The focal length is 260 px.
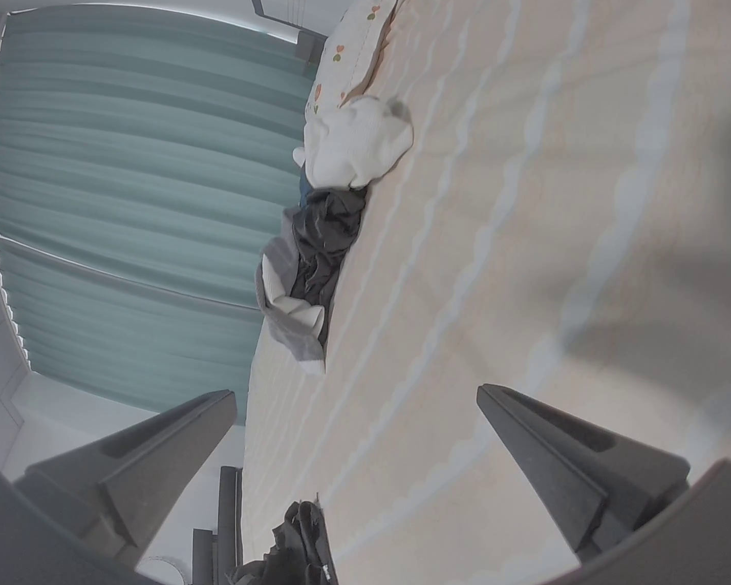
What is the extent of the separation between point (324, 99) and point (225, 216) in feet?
3.96

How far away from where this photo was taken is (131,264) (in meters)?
1.42

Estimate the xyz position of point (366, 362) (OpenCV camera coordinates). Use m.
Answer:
(0.001, 0.079, 0.297)

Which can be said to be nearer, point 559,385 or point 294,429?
point 559,385

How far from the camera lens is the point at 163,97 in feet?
3.21

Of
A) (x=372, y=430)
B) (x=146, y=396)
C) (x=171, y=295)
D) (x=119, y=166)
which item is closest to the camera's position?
(x=372, y=430)

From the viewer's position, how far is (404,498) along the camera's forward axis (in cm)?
18.8

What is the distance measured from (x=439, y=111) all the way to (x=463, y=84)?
38mm

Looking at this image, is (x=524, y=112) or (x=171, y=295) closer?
(x=524, y=112)

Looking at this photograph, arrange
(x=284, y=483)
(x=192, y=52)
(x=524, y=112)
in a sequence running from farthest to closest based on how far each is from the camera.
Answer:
(x=192, y=52) → (x=284, y=483) → (x=524, y=112)

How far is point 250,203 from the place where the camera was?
1467mm

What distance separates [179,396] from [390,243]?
2757 millimetres

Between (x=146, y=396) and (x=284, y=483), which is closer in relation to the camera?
(x=284, y=483)

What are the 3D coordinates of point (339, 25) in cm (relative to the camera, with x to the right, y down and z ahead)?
(-5.8, -68.0, 48.0)

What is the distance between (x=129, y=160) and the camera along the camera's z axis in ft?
3.57

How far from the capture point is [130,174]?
1.13 metres

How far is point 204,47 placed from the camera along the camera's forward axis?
0.91 metres

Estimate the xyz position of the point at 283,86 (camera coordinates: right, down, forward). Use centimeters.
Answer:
(-44.9, -113.3, 116.7)

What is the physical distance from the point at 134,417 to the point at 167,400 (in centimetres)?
47.7

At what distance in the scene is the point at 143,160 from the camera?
111.9 centimetres

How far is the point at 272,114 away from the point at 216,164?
1.422ft

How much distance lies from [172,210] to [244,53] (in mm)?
1021

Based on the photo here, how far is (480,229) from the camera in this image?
0.578 feet
